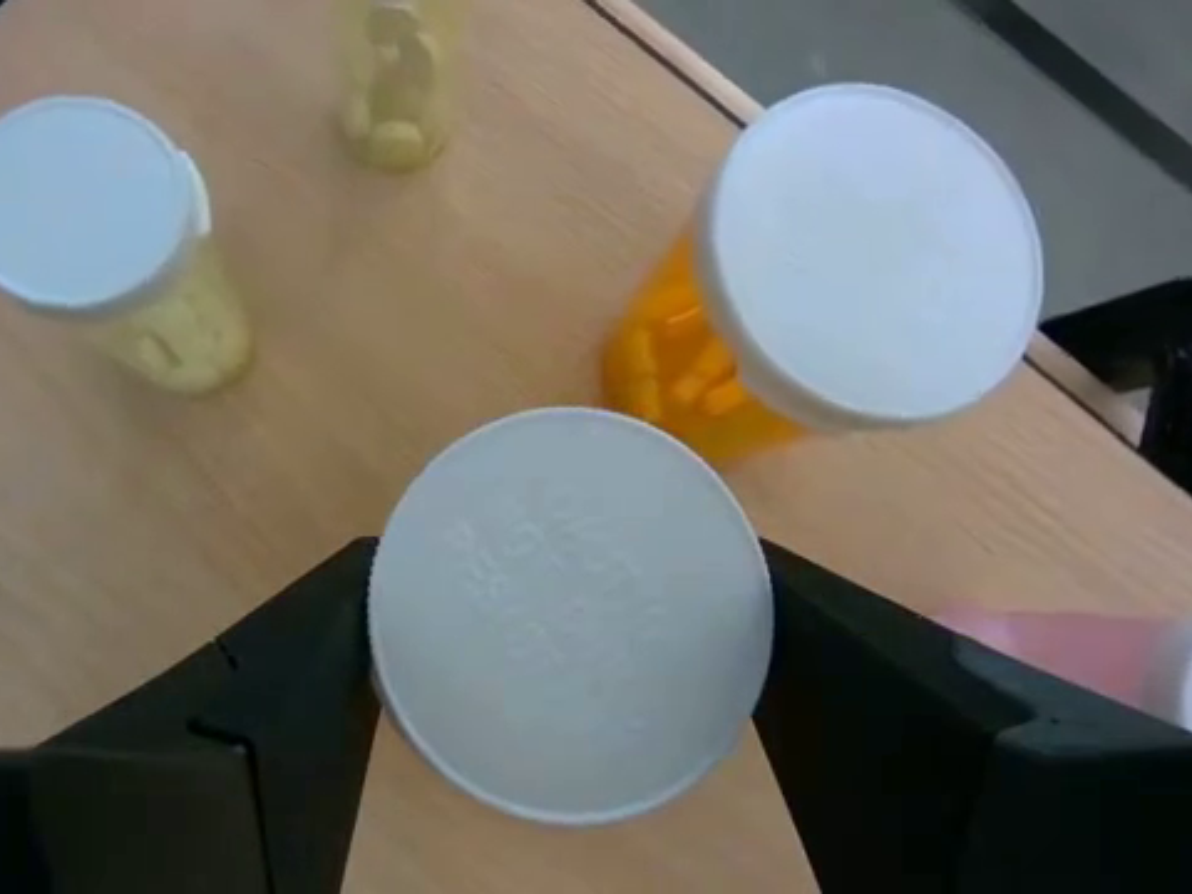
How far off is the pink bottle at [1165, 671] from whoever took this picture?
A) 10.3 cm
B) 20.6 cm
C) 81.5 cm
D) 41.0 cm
A)
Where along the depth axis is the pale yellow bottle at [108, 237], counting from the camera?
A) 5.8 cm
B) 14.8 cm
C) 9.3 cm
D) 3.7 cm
C)
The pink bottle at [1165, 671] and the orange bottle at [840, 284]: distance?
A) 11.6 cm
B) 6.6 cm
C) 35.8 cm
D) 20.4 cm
B)
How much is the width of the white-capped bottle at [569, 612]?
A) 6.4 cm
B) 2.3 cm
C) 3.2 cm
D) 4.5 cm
D)
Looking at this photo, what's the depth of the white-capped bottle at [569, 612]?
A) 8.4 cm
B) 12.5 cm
A)
